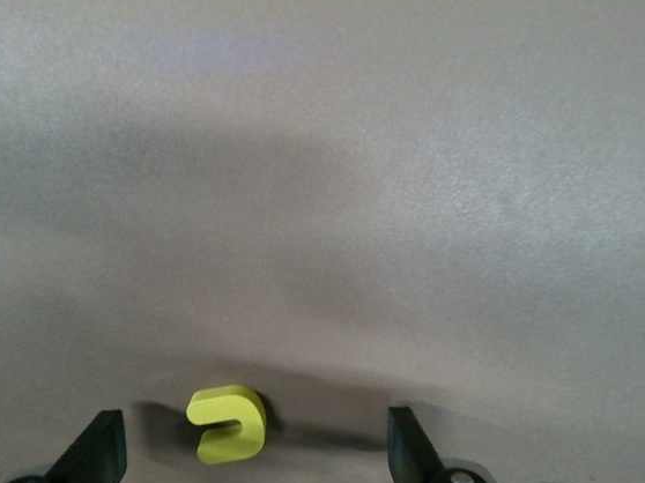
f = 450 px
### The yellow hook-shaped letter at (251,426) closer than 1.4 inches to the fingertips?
yep

